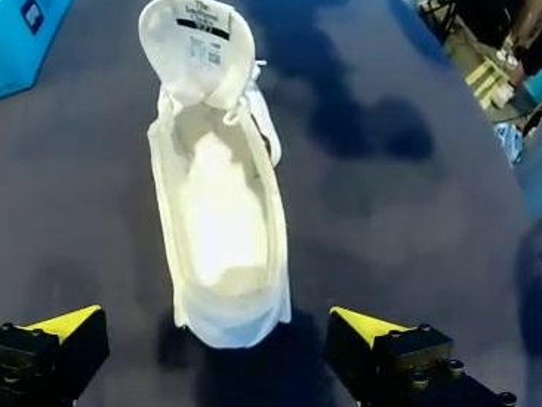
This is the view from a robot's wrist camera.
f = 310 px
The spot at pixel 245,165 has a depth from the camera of 27 centimeters.
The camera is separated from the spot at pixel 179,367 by 22 centimeters.
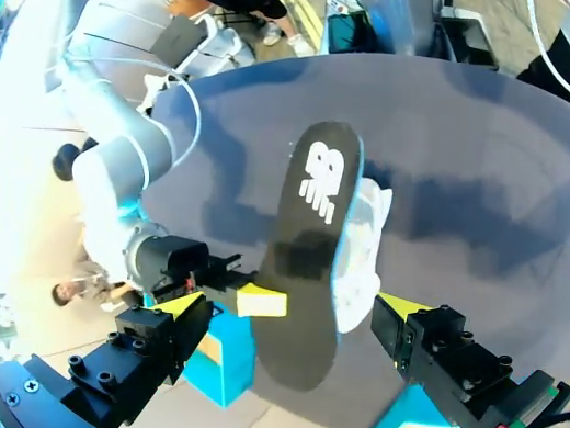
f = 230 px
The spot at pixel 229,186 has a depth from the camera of 57 centimeters.
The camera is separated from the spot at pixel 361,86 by 39 centimeters.
